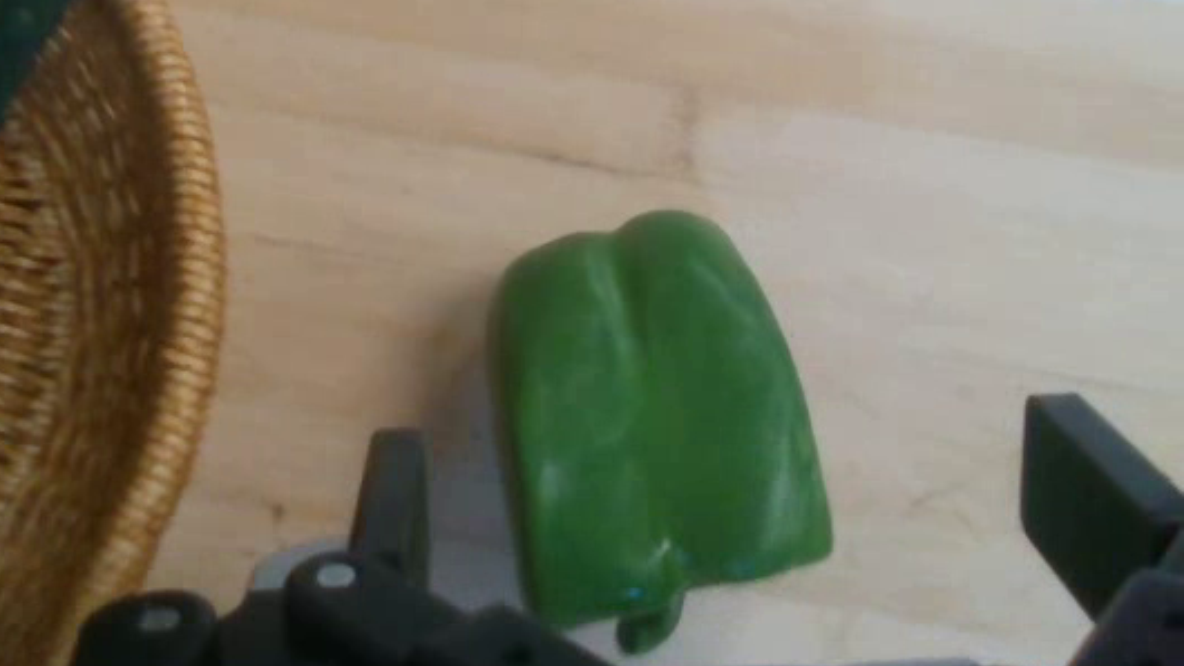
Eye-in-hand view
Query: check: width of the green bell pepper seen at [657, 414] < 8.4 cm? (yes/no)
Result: yes
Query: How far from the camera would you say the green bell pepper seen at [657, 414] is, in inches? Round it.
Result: 10 in
